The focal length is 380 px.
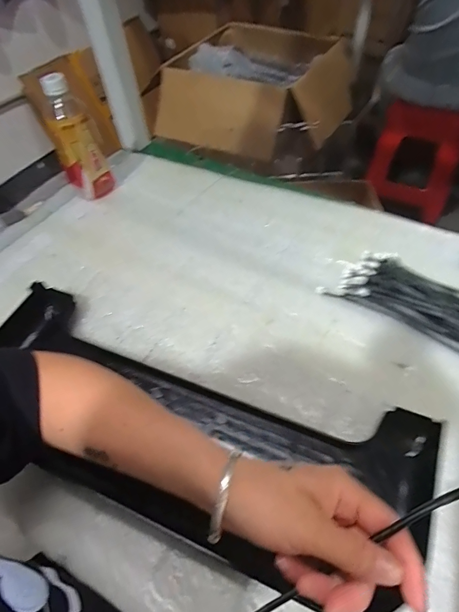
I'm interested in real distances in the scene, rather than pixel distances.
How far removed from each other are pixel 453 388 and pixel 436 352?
45mm

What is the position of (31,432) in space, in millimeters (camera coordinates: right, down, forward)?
(-143, 91, 273)

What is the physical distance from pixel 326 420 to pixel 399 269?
0.228 metres

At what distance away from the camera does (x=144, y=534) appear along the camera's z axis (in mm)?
354

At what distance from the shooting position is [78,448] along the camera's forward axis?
0.964 feet

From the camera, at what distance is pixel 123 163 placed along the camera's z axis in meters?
0.716

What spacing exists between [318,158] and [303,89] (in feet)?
1.273

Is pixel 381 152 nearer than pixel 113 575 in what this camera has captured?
No

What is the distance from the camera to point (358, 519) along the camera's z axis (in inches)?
8.93

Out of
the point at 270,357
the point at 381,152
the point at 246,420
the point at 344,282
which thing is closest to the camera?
the point at 246,420

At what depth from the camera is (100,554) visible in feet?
1.129

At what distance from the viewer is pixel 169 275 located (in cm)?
53.3

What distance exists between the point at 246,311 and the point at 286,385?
0.112 metres

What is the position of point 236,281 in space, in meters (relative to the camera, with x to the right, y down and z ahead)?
(0.010, -0.034, 0.520)

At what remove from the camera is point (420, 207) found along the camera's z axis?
5.187 feet

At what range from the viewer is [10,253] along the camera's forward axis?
583mm

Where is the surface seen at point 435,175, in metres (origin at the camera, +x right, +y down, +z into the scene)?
(0.807, -0.513, 1.486)

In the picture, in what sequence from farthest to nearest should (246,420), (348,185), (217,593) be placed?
(348,185) → (246,420) → (217,593)

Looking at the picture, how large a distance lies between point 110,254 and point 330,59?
1.406 metres

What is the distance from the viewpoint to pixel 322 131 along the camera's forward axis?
5.668ft

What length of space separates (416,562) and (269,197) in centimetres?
52.7

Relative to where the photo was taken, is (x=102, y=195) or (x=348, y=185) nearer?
(x=102, y=195)

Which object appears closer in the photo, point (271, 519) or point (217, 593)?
point (271, 519)
